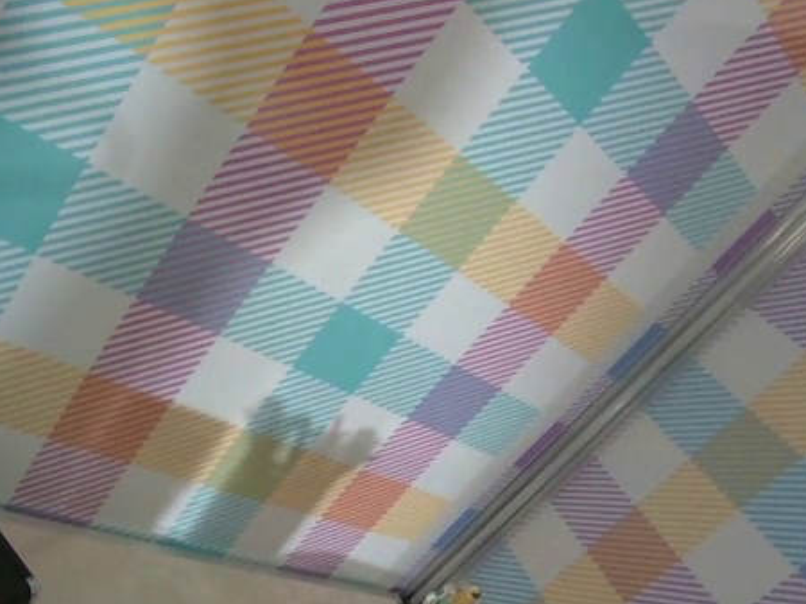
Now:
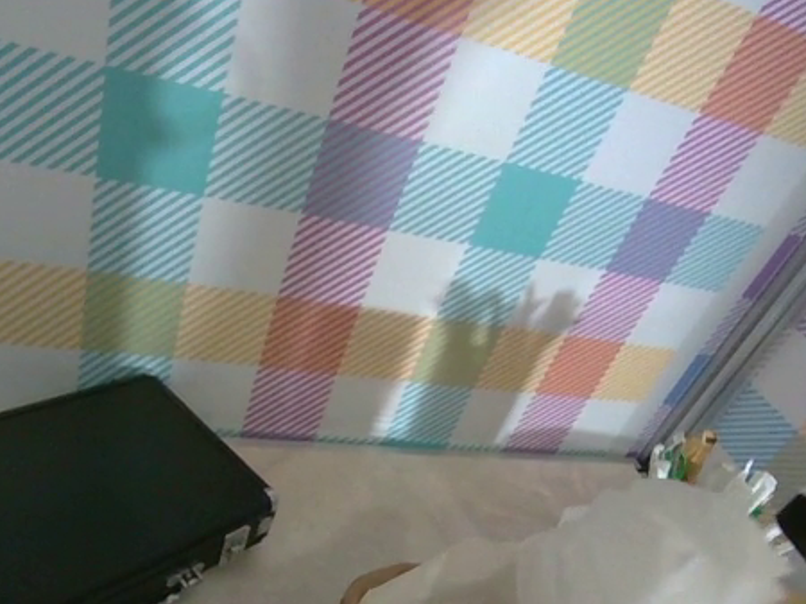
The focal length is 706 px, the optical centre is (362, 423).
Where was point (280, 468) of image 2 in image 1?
[44, 553]
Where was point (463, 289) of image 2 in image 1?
[276, 406]
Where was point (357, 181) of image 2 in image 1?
[200, 282]
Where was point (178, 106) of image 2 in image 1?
[33, 159]
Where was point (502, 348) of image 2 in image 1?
[300, 469]
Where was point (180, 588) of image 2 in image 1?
out of view
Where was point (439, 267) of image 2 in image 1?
[259, 382]
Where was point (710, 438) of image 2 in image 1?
[475, 593]
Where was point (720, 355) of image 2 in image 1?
[487, 512]
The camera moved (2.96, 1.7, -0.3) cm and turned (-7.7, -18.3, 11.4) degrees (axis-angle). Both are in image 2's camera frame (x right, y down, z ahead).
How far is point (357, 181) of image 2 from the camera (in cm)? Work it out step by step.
Match in image 1: (200, 282)
Lens distortion: small
With the camera's turn undone = (200, 282) rotated by (7.7, 18.3, -11.4) degrees = (391, 198)
Parallax in x = 391 - 357 = 34 px
Pixels from centre = 391 - 362 = 29 px
Depth = (focal length × move right - pixels from centre × move ahead) / parallax = (706 × 2.96 - 29 × (-0.3)) / 34 = (2089.76 - (-8.7)) / 34 = 2098.46 / 34 = 61.7 cm
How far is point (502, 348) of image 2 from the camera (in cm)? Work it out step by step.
Match in image 1: (300, 469)
Lens distortion: small
With the camera's turn undone = (300, 469) rotated by (7.7, 18.3, -11.4) degrees = (528, 362)
Parallax in x = 528 - 502 = 26 px
Pixels from centre = 528 - 362 = 166 px
Depth = (focal length × move right - pixels from centre × move ahead) / parallax = (706 × 2.96 - 166 × (-0.3)) / 26 = (2089.76 - (-49.8)) / 26 = 2139.56 / 26 = 82.3 cm
